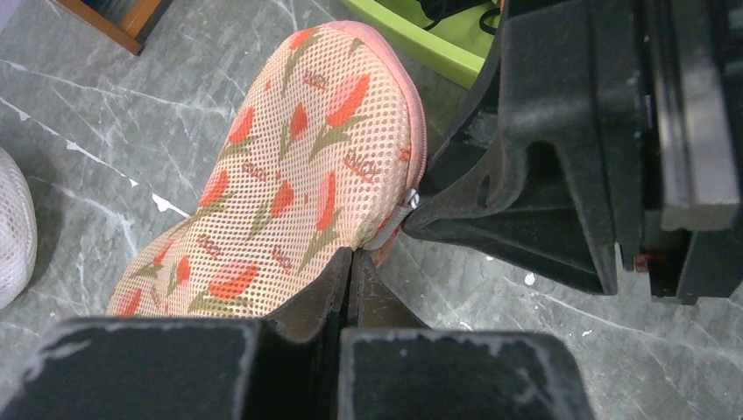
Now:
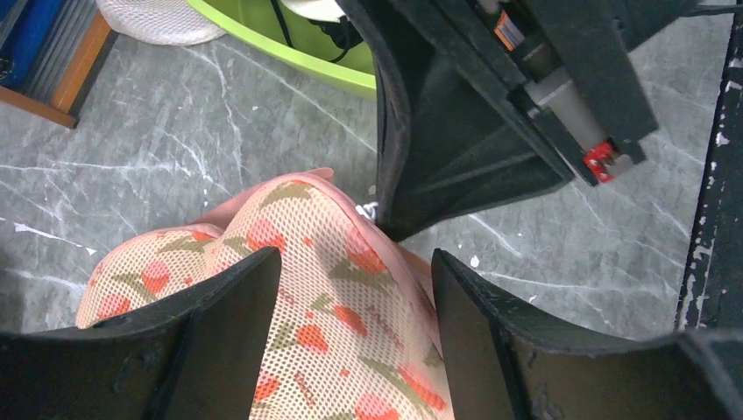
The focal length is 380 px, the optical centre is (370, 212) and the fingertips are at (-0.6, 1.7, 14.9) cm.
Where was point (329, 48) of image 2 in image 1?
[418, 15]
